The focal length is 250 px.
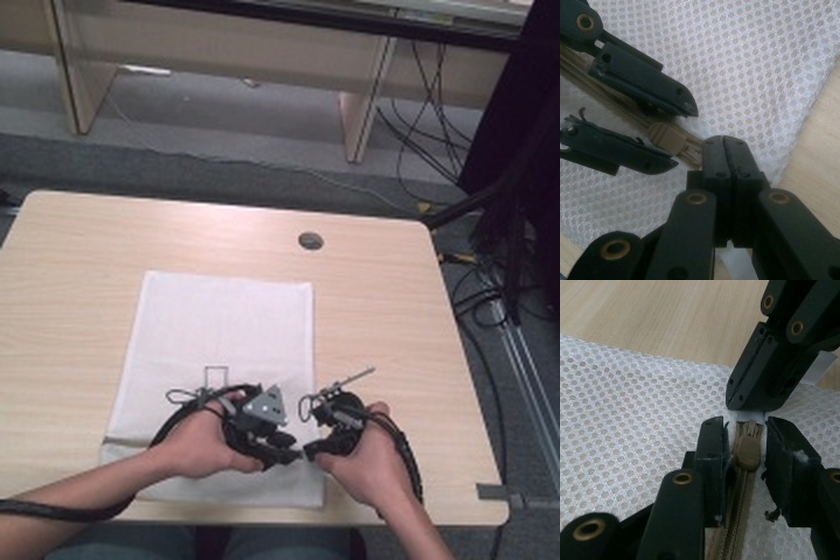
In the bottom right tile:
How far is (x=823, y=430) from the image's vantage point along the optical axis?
0.371 feet

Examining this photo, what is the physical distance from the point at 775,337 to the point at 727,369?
45 millimetres

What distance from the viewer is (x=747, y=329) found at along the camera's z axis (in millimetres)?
164

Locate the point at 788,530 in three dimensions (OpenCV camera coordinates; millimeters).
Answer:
(32, 41, 90)

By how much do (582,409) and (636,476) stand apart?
0.137 feet

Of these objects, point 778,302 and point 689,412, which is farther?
point 689,412

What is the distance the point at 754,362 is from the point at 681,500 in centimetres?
6.2

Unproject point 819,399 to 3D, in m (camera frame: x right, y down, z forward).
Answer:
(0.059, -0.010, 0.119)

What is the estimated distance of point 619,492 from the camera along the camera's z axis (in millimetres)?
103

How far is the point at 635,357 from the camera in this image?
0.135m

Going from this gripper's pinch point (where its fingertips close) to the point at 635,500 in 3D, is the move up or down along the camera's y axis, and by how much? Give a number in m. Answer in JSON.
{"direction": "down", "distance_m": 0.024}

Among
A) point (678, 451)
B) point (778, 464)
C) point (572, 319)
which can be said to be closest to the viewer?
point (778, 464)

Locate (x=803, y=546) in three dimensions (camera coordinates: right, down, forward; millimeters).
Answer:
(37, 46, 87)

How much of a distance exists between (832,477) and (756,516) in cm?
4.0

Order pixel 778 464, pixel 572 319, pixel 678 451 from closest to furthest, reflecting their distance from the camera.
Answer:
pixel 778 464 → pixel 678 451 → pixel 572 319

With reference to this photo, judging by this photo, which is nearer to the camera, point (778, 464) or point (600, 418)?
point (778, 464)

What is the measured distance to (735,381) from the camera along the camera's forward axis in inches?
4.35

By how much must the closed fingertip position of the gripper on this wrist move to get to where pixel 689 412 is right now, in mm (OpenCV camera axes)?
(-26, -11, 10)

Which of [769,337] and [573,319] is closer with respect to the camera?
[769,337]

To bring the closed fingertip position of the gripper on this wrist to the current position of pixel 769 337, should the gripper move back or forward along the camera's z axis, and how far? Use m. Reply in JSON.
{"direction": "back", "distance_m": 0.023}

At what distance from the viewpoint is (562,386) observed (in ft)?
0.415

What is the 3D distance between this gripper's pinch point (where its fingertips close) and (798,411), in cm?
2.9

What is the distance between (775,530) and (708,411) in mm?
59

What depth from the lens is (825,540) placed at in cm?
5.8

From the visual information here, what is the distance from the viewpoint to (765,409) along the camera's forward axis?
100 millimetres

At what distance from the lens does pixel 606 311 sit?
0.163 metres

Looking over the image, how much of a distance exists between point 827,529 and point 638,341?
136mm
